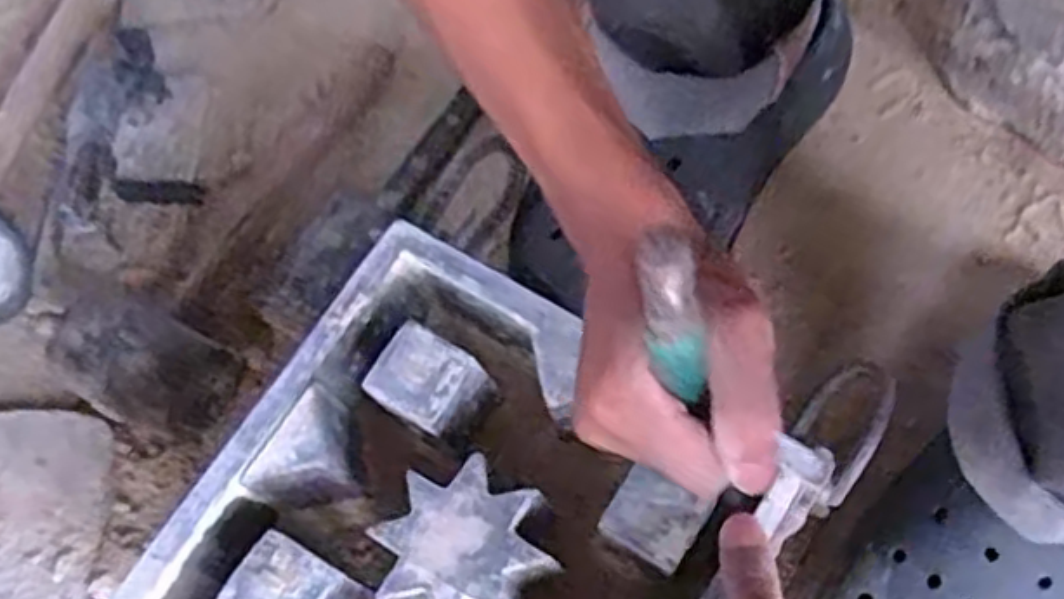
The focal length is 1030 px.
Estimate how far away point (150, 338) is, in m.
0.61
